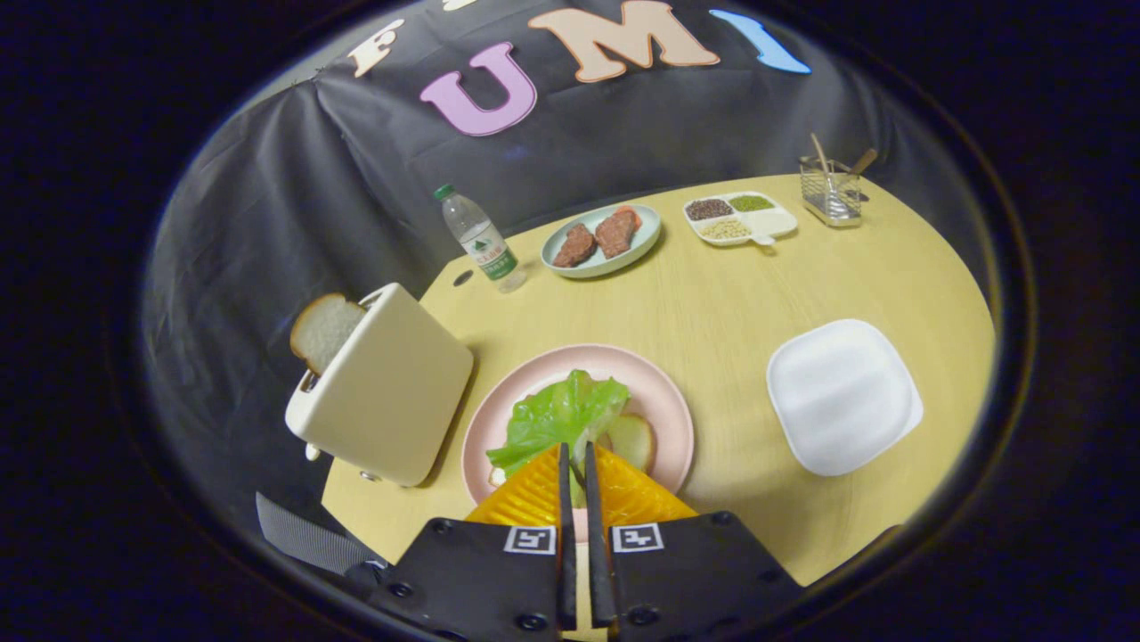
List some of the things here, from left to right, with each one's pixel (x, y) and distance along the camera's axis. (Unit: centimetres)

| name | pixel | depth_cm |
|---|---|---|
| white toaster | [385, 406] | 23.6 |
| plastic water bottle | [469, 225] | 40.1 |
| cooked meat piece | [579, 245] | 47.9 |
| cooked meat piece | [614, 234] | 45.7 |
| pink plate | [655, 397] | 23.2 |
| white divided tray | [776, 221] | 33.0 |

